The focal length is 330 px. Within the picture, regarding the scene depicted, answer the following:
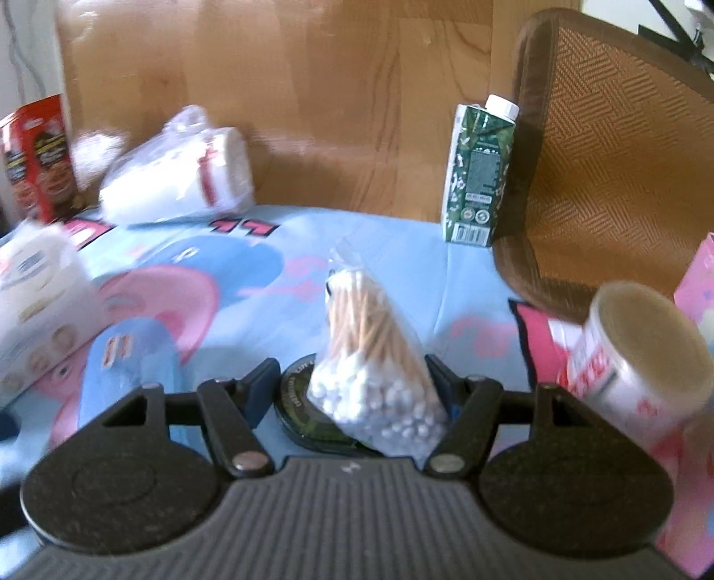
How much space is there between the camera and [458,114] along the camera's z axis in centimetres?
24.9

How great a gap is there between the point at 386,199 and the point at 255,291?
0.196m

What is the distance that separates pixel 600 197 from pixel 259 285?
322 millimetres

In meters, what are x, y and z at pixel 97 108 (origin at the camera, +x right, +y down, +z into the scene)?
(-0.415, -0.294, 0.371)

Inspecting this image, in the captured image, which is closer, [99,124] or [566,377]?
[566,377]

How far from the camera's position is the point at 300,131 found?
334 millimetres

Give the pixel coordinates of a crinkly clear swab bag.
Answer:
[375, 357]

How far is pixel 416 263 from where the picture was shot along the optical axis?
24.4 cm

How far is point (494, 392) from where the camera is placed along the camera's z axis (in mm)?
83

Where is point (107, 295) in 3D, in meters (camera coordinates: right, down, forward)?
(-0.186, 0.007, 0.209)

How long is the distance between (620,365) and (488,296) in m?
0.119

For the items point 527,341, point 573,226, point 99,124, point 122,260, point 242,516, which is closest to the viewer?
point 242,516

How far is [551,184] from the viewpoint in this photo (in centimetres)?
26.6

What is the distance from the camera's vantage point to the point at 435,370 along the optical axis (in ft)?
0.364

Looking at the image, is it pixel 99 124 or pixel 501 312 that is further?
pixel 99 124

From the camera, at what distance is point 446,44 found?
9.38 inches

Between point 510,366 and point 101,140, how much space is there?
0.630 m

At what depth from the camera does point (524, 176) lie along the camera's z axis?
0.274 m
